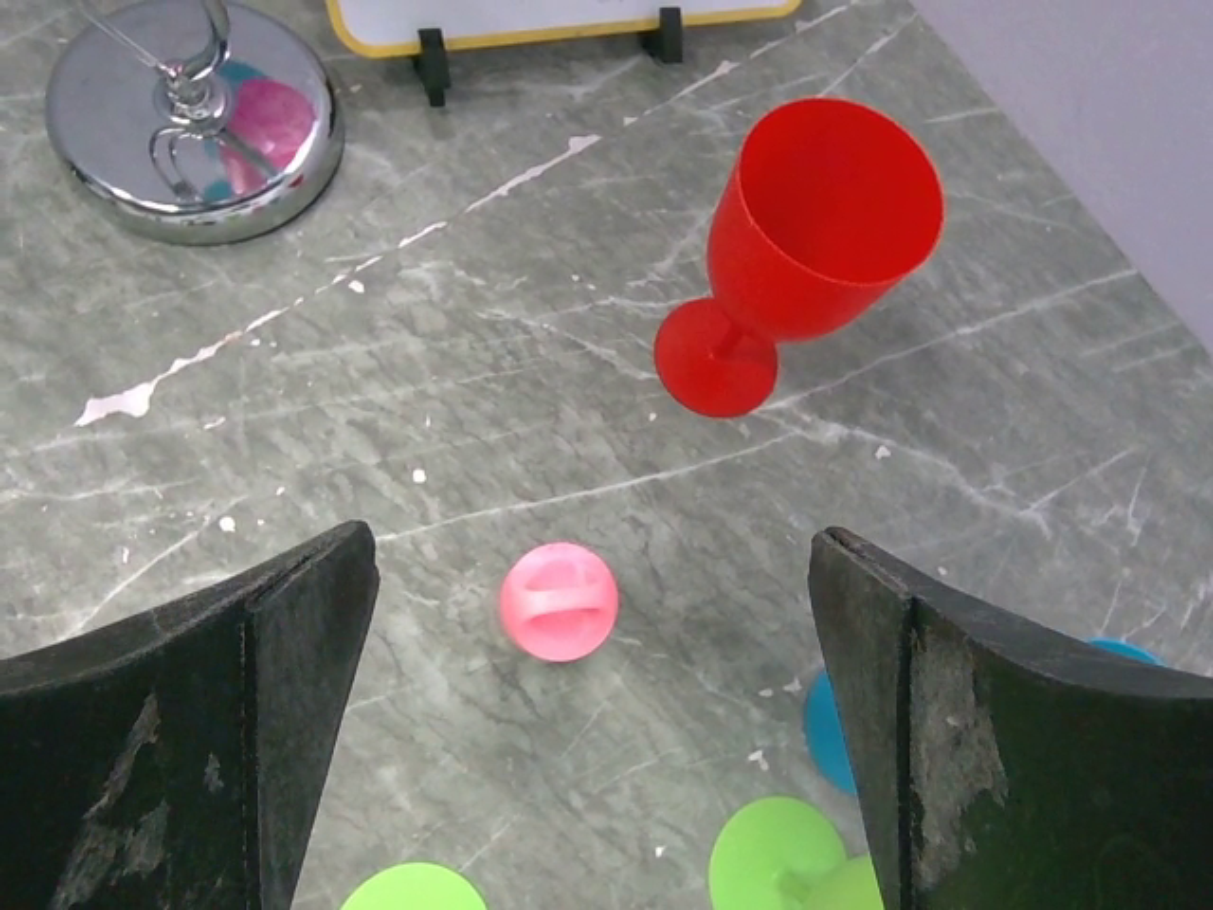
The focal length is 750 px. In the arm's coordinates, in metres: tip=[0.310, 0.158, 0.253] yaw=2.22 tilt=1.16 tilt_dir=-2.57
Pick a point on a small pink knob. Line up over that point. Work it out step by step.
Small pink knob: pixel (558, 592)
Where the gripper would land: (552, 584)
Offset right in the image: about 0.002 m
Offset up in the image: about -0.003 m
Image right, in the arm's axes = (cos(yaw), sin(yaw)) = (cos(2.22), sin(2.22)) = (-0.605, 0.797)
Image up, in the arm's axes = (-sin(yaw), cos(yaw)) = (-0.797, -0.605)
Move = offset right * image right + offset up * image up = 0.002 * (-0.605, 0.797) + (-0.003) * (-0.797, -0.605) = (0.001, 0.003) m
Goal = tip + move = (0.310, 0.158) + (0.001, 0.003) = (0.311, 0.161) m
Length of the move = sqrt(0.001^2 + 0.003^2) = 0.003 m
Lined up to begin with (within 0.02 m)? 0.003 < 0.02, so yes
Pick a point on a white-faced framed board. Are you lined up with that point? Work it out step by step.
White-faced framed board: pixel (489, 29)
Where the gripper would land: (552, 584)
Offset right in the image: about -0.036 m
Offset up in the image: about 0.326 m
Image right, in the arm's axes = (cos(yaw), sin(yaw)) = (cos(2.22), sin(2.22)) = (-0.605, 0.797)
Image up, in the arm's axes = (-sin(yaw), cos(yaw)) = (-0.797, -0.605)
Move = offset right * image right + offset up * image up = -0.036 * (-0.605, 0.797) + 0.326 * (-0.797, -0.605) = (-0.238, -0.226) m
Goal = tip + move = (0.310, 0.158) + (-0.238, -0.226) = (0.072, -0.068) m
Length of the move = sqrt((-0.238)^2 + (-0.226)^2) = 0.328 m
Lined up (within 0.02 m)? 0.328 >= 0.02, so no
